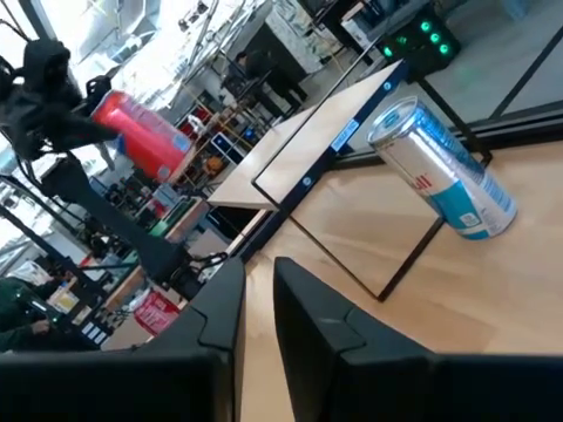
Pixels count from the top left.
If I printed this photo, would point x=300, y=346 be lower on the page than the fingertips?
yes

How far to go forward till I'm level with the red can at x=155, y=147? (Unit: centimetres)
35.4cm

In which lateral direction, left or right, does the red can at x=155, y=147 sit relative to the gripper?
left

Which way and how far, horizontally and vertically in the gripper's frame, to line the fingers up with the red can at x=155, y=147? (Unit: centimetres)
left 9.5cm / down 3.3cm

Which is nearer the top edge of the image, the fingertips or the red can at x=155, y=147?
the red can at x=155, y=147

